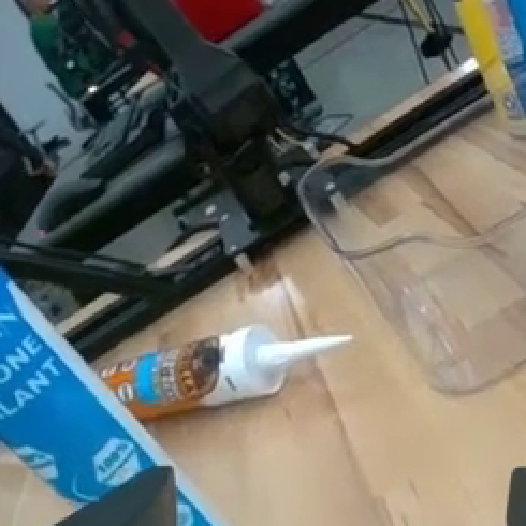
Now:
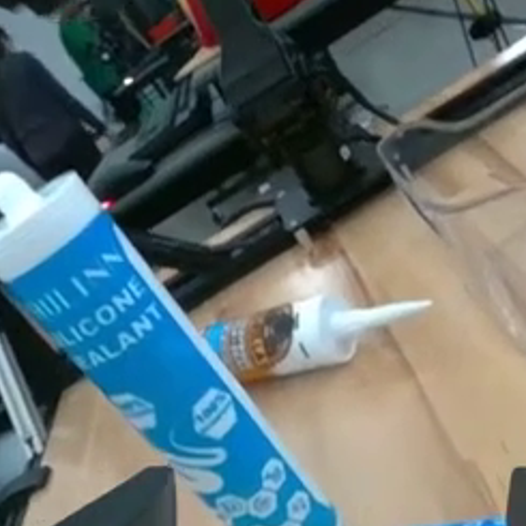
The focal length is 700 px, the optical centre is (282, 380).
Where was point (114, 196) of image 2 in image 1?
[65, 214]
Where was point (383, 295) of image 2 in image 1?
[312, 324]
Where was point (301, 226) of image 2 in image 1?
[241, 251]
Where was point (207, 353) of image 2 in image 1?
[108, 403]
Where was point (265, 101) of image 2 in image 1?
[207, 125]
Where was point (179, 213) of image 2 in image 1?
[134, 229]
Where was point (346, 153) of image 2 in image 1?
[285, 179]
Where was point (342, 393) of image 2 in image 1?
[268, 426]
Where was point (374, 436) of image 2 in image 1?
[294, 471]
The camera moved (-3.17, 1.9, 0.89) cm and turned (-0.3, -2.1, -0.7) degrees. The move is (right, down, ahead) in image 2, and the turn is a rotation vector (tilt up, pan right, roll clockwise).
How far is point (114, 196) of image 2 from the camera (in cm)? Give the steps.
Match in image 1: (65, 214)
Lens distortion: small
With the camera's turn undone = (65, 214) rotated by (0.3, 2.1, 0.7) degrees = (95, 209)
Disparity in x = 95 - 114 = -19 px
Pixels from centre = 95 - 282 = -187 px
Depth = (focal length * move right - pixels from centre * move ahead) / disparity = (700 * (-3.17) - (-187) * 0.89) / (-19) = (-2219 - (-166.43)) / (-19) = -2052.57 / (-19) = 108.0 cm
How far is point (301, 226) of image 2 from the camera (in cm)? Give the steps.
Match in image 1: (241, 251)
Lens distortion: small
With the camera's turn undone = (241, 251) rotated by (0.3, 2.1, 0.7) degrees = (268, 247)
Disparity in x = 268 - 301 = -33 px
Pixels from centre = 268 - 282 = -14 px
Depth = (focal length * move right - pixels from centre * move ahead) / disparity = (700 * (-3.17) - (-14) * 0.89) / (-33) = (-2219 - (-12.46)) / (-33) = -2206.54 / (-33) = 66.9 cm
